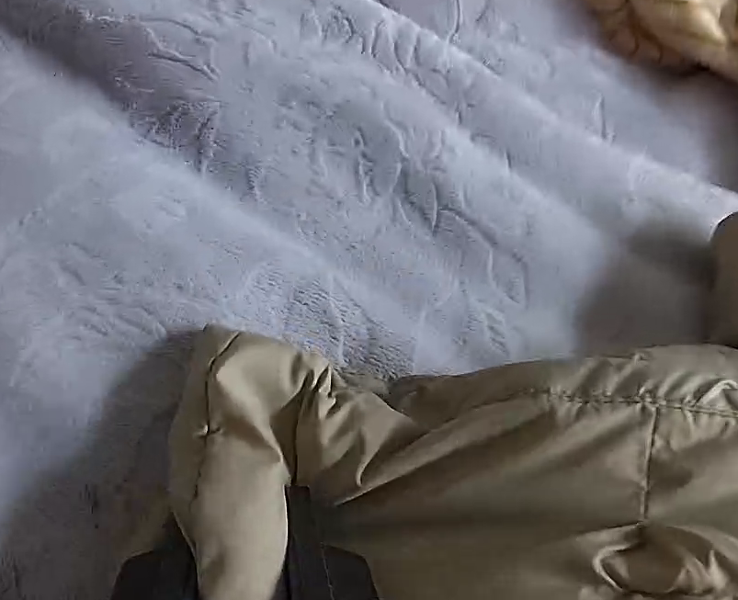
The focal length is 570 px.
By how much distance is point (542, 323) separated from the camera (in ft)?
0.552

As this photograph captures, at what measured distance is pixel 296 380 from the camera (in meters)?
0.122

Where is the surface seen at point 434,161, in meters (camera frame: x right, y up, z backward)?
(0.023, 0.047, -0.188)

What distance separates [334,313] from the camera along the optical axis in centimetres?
15.0

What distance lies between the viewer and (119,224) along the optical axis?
14.6 centimetres

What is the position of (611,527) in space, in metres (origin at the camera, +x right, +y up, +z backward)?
(0.059, -0.050, -0.116)

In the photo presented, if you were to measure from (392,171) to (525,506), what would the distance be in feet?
0.365

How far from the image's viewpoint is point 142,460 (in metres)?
0.118

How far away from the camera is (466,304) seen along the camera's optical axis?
16.4cm

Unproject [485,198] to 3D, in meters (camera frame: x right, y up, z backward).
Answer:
(0.040, 0.034, -0.187)

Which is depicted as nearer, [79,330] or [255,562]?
[255,562]

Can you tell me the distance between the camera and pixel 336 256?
6.32 inches

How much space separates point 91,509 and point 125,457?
0.58 inches

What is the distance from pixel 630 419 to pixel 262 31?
179 millimetres

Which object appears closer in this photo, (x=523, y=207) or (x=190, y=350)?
(x=190, y=350)

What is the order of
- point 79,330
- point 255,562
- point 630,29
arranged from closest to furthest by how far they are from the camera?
1. point 255,562
2. point 79,330
3. point 630,29

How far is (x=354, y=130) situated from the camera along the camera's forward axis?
7.30 inches

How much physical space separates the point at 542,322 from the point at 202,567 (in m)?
0.123

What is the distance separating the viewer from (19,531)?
0.101 meters

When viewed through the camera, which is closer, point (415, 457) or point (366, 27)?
point (415, 457)

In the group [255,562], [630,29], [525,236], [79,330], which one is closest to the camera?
[255,562]

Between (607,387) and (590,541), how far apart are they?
0.037 m

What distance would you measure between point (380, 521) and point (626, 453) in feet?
0.200
